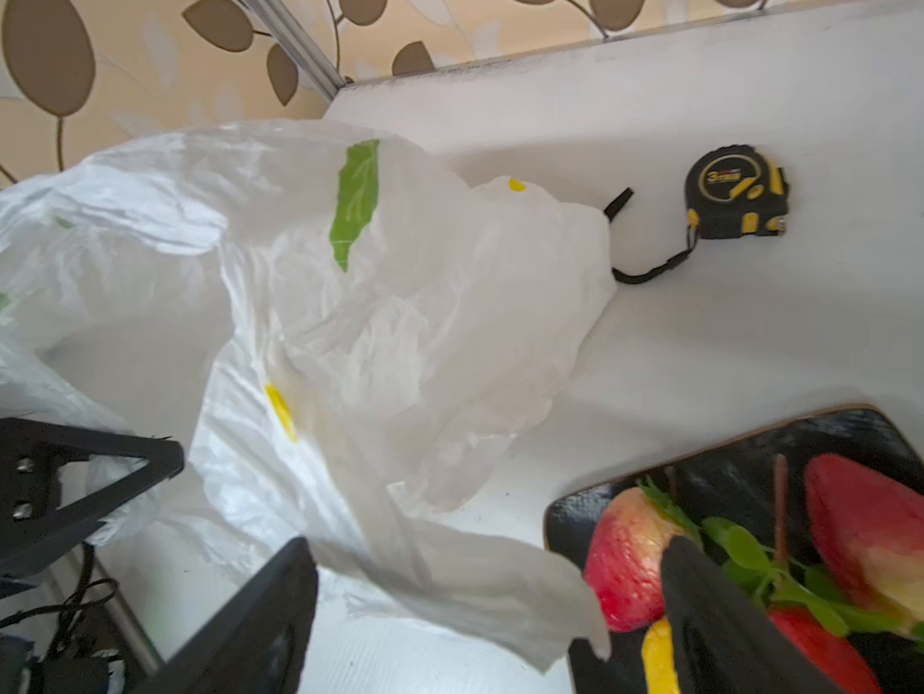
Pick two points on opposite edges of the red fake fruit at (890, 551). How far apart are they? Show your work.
Physical size ≈ 5.2 cm
Edge pixels: (861, 606), (921, 495)
Apparent size = √((921 - 861)² + (606 - 495)²) = 126 px
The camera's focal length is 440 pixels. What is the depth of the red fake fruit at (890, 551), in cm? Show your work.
Distance = focal length · physical size / apparent size = 440 · 5.2 / 126 = 18.2 cm
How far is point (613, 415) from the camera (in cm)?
31.3
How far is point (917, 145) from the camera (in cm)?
30.1
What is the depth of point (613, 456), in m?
0.30
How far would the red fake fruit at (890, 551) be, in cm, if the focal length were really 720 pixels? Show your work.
Distance = focal length · physical size / apparent size = 720 · 5.2 / 126 = 29.7 cm
